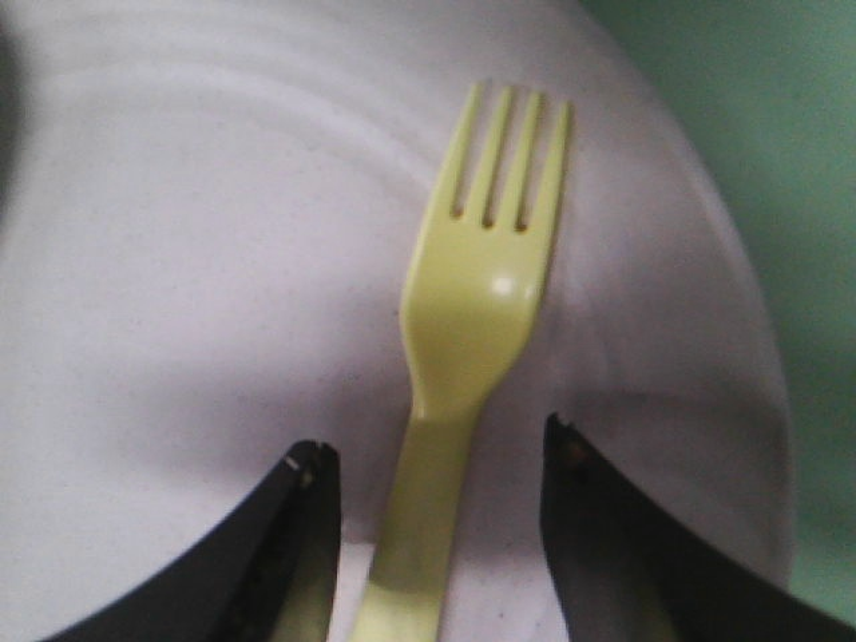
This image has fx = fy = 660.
sideways and up-down fingertip shift to the plate near column 228, row 161 = 4 cm left, then 5 cm up.
fingertip distance (the fork near column 476, row 277) = 4 cm.
the plate near column 228, row 161 offset from the fingertips along pointing direction = 4 cm.
